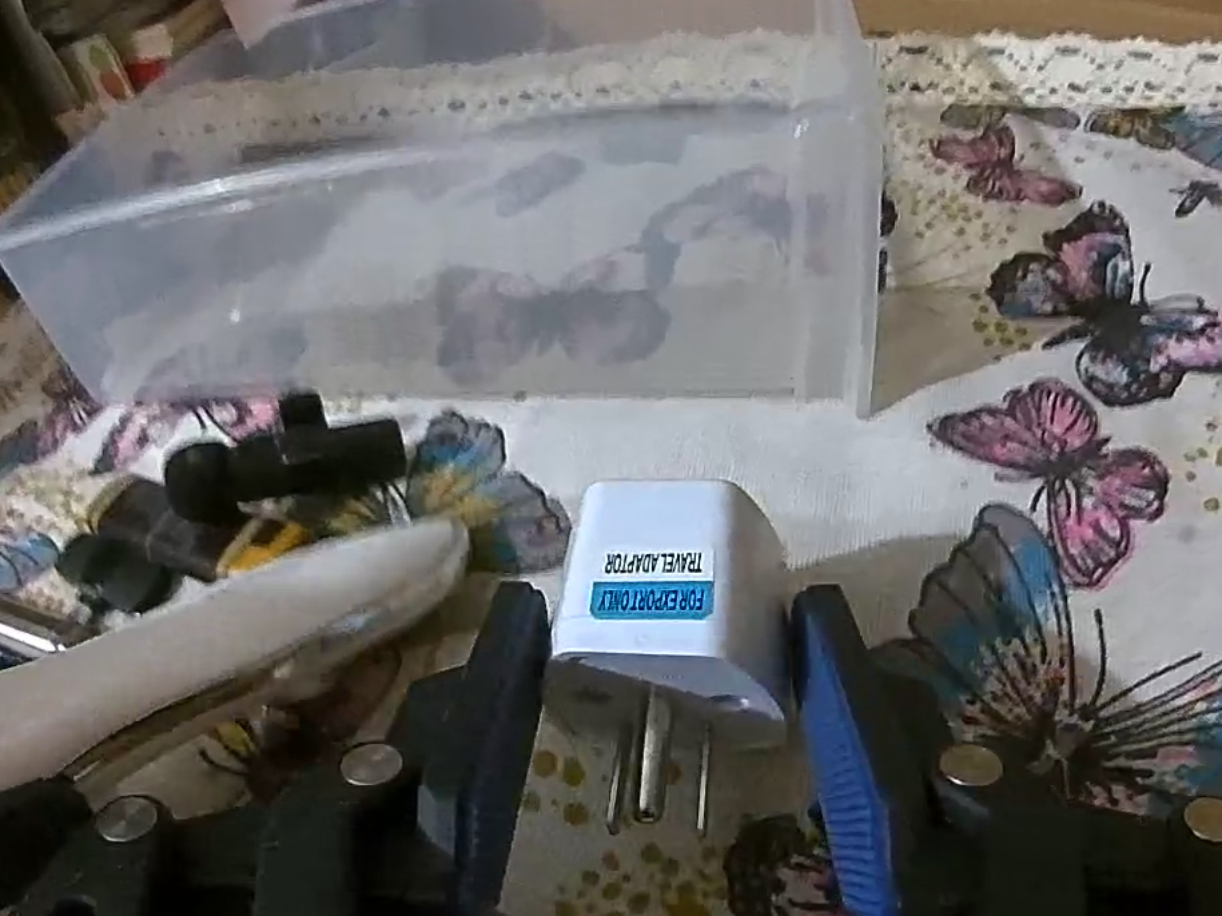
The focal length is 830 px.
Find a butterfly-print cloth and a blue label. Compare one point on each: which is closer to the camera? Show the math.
Butterfly-print cloth: pixel (1177, 534), depth ≈ 14.8 cm
Blue label: pixel (680, 600), depth ≈ 10.1 cm
Compare the depths: 10.1 < 14.8
Answer: blue label
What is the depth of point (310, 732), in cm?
14.7
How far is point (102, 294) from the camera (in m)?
0.195
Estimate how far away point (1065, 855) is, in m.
0.061
